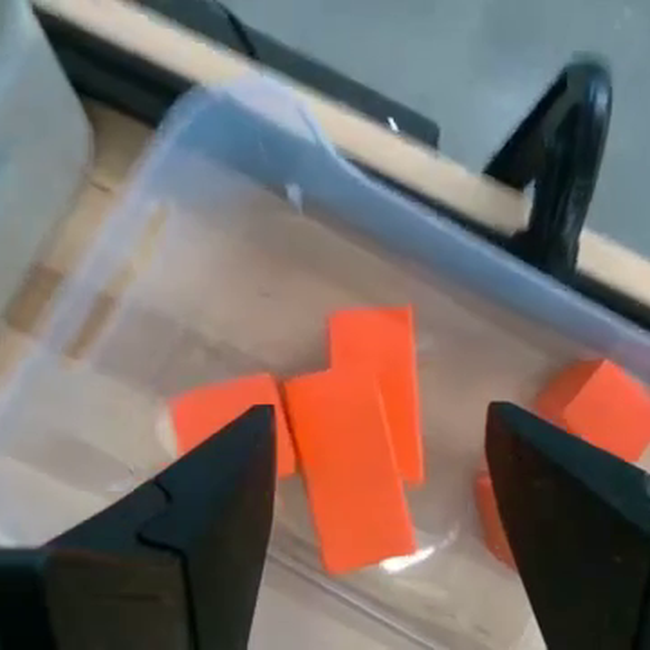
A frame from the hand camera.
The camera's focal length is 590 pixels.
Prompt: Can you estimate how long the orange block at (363, 526) is?
Response: around 2.3 inches

Prompt: Find the true width of the orange block at (363, 526).
Response: Approximately 1.1 inches.

Prompt: What is the distance between the orange bar at (206, 407) and the orange block at (363, 526), measured point to point?
Response: Estimated: 2.4 inches.

Prompt: Tell me the distance from the viewpoint to the orange bar at (206, 407).
Response: Maybe 6.5 inches.

